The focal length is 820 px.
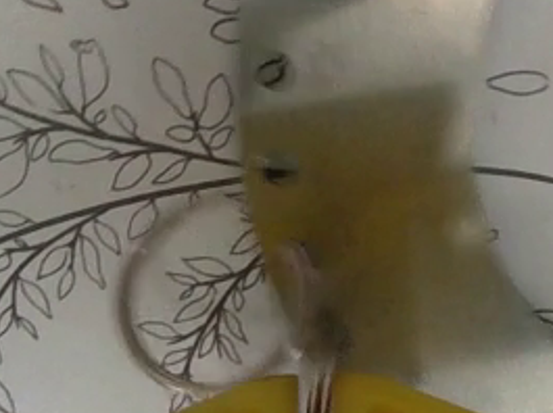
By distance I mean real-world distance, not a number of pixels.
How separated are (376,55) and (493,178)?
2.1cm

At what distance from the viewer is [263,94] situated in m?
0.096

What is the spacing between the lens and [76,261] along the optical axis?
106mm

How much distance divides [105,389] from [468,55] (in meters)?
0.064

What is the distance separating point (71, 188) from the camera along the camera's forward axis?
0.102 m

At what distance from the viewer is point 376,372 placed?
10.8 centimetres

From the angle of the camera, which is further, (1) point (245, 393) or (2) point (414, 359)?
(2) point (414, 359)

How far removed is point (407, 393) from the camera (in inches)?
3.37

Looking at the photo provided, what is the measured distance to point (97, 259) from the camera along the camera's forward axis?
0.106m

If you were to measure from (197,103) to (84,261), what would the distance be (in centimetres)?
2.6

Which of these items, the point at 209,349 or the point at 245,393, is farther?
the point at 209,349

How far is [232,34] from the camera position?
3.67 inches

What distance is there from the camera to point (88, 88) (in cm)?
9.7

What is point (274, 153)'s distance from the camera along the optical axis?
0.099 meters

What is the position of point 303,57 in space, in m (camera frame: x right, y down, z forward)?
(0.003, -0.017, 0.094)

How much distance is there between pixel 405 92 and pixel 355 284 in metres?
0.025

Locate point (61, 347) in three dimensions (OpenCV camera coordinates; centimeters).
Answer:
(-2.8, 1.8, 11.1)

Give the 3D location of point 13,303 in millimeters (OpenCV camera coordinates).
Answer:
(-34, 12, 109)

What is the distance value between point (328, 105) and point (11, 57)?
0.125ft
